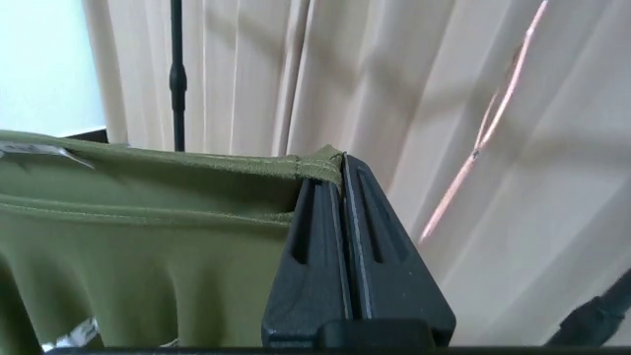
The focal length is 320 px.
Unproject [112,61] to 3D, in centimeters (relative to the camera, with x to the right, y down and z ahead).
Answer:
(-67.2, -38.9, 105.7)

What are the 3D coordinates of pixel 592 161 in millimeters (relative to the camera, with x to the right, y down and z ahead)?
(384, -24, 442)

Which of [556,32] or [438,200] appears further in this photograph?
[438,200]

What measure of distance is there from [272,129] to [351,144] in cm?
22.2

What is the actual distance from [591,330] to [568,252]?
9.88 inches

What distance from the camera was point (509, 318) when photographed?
613mm

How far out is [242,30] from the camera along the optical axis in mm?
648

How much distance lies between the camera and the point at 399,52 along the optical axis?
506 millimetres

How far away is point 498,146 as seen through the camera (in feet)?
1.66

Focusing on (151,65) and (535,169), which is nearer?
(535,169)

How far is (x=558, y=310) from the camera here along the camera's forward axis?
1.811 feet

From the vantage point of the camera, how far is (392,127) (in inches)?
22.67

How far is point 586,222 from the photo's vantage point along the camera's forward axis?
18.50 inches

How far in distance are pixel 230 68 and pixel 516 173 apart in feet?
1.92

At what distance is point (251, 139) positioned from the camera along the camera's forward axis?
802 mm

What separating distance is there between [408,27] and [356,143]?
235 mm

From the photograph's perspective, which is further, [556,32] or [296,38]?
[296,38]

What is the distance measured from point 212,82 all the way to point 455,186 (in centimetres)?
63.8

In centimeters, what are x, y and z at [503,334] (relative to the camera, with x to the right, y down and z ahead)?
(37.4, 31.0, 63.3)

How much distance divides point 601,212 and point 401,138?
30.9 centimetres

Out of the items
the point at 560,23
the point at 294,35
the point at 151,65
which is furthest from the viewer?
the point at 151,65

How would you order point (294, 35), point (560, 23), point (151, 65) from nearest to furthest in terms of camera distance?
point (560, 23) < point (294, 35) < point (151, 65)

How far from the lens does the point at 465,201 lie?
0.58 meters
